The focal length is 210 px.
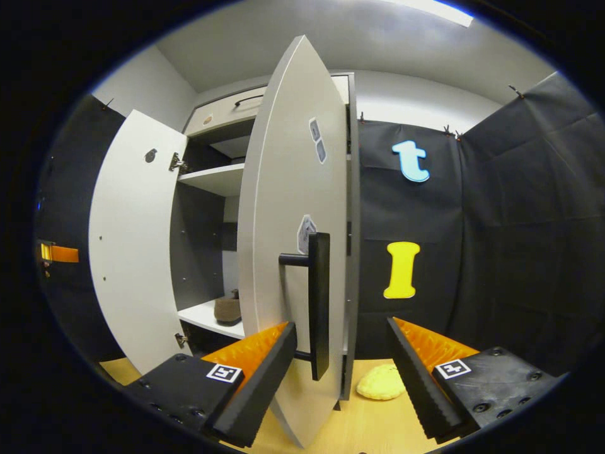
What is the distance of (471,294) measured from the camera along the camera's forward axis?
2.277ft

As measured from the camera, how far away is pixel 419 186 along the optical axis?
0.922 m

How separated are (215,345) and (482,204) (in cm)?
138.8

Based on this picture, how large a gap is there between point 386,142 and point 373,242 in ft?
2.199

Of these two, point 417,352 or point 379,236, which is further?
point 379,236

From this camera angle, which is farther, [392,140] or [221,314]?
[392,140]

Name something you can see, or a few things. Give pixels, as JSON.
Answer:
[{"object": "wooden floor", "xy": [365, 423]}]

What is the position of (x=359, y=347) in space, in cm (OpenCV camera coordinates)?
(29.2, 77.4, 91.1)

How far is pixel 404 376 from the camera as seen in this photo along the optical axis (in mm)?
70

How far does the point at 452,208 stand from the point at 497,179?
0.334m

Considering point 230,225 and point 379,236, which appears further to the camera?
point 379,236

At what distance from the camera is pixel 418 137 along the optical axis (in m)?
0.966

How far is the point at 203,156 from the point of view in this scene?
0.624m

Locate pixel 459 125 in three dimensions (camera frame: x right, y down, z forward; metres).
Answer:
(1.137, -0.917, 0.983)

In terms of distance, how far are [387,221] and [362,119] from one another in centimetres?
74.9

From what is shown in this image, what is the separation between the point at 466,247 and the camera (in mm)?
794

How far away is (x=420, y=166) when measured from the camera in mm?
934

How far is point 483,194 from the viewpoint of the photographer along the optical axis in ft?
2.254
